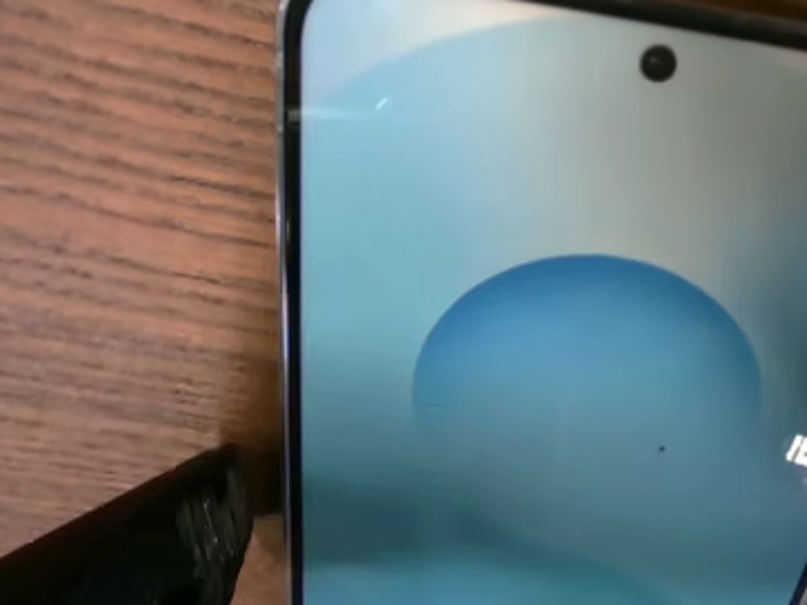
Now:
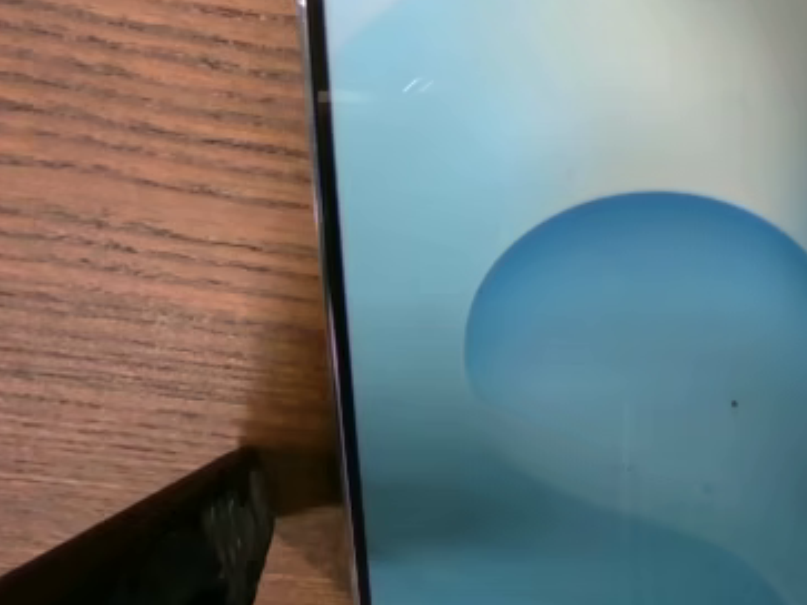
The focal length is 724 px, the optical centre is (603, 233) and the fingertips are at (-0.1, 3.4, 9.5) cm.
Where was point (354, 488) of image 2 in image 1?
[295, 504]
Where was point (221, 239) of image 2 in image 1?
[180, 270]
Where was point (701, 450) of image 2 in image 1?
[627, 488]
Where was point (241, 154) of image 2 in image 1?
[207, 192]
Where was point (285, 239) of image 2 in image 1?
[244, 273]
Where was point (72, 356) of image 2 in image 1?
[16, 375]
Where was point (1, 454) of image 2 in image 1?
out of view
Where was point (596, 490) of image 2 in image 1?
[528, 522]
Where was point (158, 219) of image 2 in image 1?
[118, 247]
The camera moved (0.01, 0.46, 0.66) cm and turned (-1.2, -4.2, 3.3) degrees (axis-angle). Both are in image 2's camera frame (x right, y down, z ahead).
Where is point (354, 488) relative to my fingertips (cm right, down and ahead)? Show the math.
Same point in image 1: (295, 504)
Lens distortion: small
Without the rotation = (295, 504) rotated by (1.2, 4.2, -3.3) degrees = (373, 495)
Shift in x = 373 - 354 = 19 px
Pixels from centre = 373 - 603 = -230 px
Depth = (focal length * move right - pixels from centre * move ahead) / shift = (724 * 0.01 - (-230) * 0.66) / 19 = (7.24 - (-151.8)) / 19 = 159.04 / 19 = 8.4 cm
Right of the camera = (x - centre x) * depth / focal length = (354 - 603) * 8.4 / 724 = -2.9 cm
Down from the camera = (y - centre y) * depth / focal length = (488 - 233) * 8.4 / 724 = 3.0 cm
Offset = (right, down, depth) - fingertips = (-2.9, 3.0, 8.4) - (-0.1, 3.4, 9.5) = (-2.8, -0.4, -1.1) cm
Would closing now pinch that exact spot? maybe
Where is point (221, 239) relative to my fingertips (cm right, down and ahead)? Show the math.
Same point in image 1: (180, 270)
Lens distortion: small
Without the rotation = (180, 270) rotated by (1.2, 4.2, -3.3) degrees = (251, 276)
Shift in y = 276 - 239 = 37 px
Pixels from centre = 276 - 233 = 43 px
Depth = (focal length * move down - pixels from centre * move ahead) / shift = (724 * 0.46 - 43 * 0.66) / 37 = (333.04 - 28.38) / 37 = 304.66 / 37 = 8.2 cm
Right of the camera = (x - centre x) * depth / focal length = (221 - 603) * 8.2 / 724 = -4.3 cm
Down from the camera = (y - centre y) * depth / focal length = (239 - 233) * 8.2 / 724 = 0.1 cm
Offset = (right, down, depth) - fingertips = (-4.3, 0.1, 8.2) - (-0.1, 3.4, 9.5) = (-4.2, -3.3, -1.3) cm
Would closing now pinch that exact spot? no
